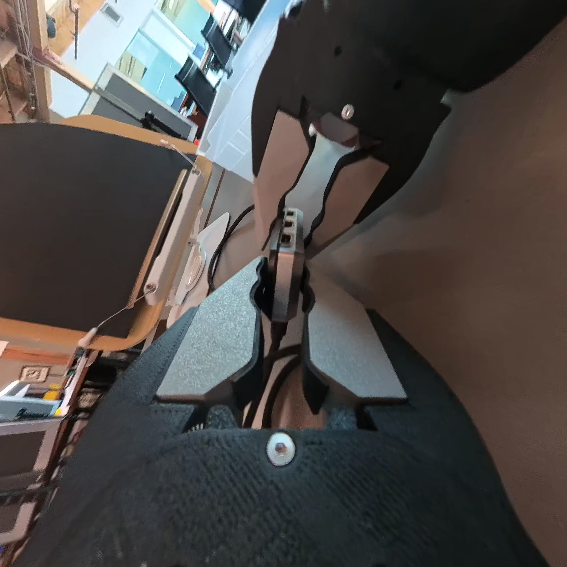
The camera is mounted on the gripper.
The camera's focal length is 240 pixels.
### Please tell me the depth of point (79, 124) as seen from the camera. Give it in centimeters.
36.5 cm.

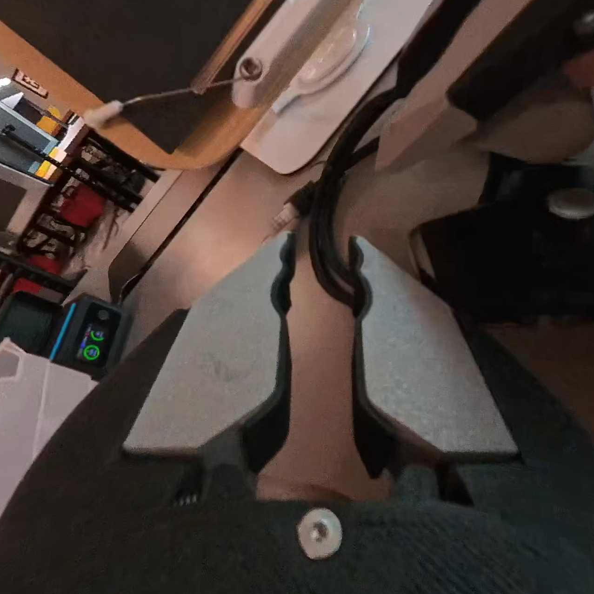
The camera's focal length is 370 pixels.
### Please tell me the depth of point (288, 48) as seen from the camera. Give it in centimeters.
18.8 cm.

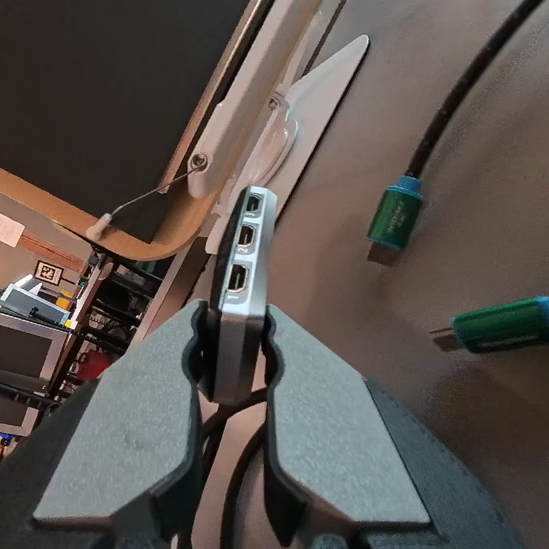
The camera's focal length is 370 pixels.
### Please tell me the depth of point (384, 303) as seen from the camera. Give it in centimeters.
19.5 cm.

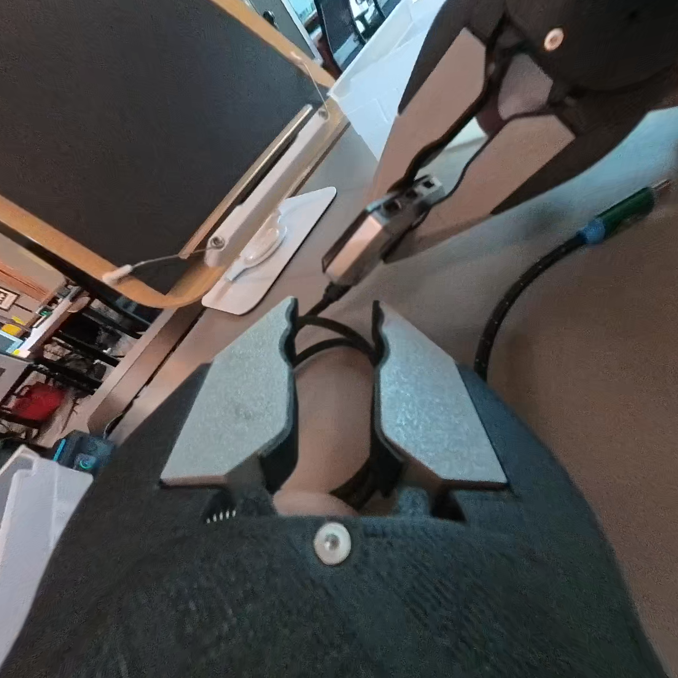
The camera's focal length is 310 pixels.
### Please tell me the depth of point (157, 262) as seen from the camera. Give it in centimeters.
25.4 cm.

